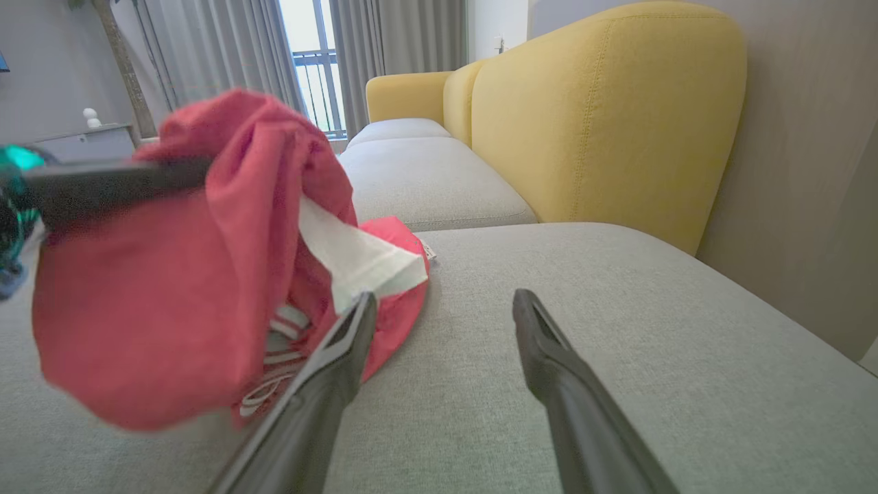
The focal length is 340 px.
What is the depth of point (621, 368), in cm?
23.9
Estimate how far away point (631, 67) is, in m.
0.516
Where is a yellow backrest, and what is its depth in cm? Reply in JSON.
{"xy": [608, 101], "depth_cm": 53.9}
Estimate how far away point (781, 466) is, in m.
0.178
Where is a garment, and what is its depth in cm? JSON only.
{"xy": [169, 280], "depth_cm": 15.6}
